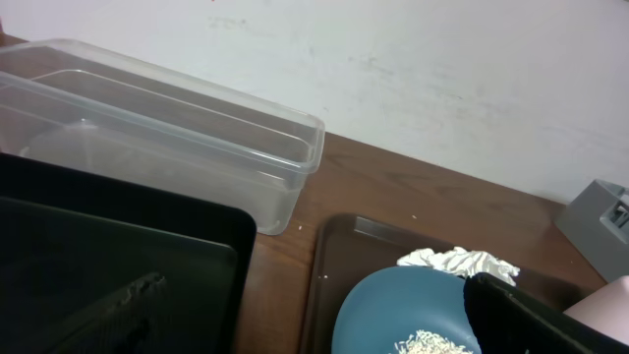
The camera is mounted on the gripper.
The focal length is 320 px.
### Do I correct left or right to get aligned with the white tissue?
right

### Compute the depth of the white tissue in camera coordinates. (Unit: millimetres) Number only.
356

